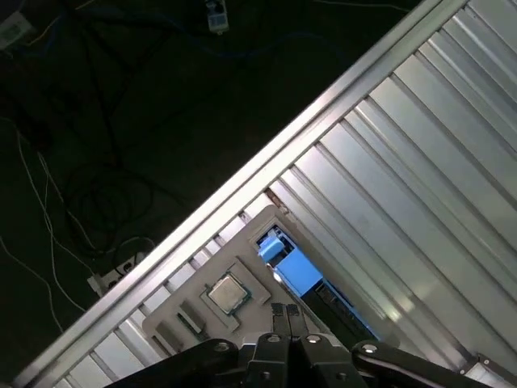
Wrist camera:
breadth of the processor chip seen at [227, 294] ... 3.5 centimeters
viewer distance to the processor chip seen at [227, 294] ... 34.8 centimeters
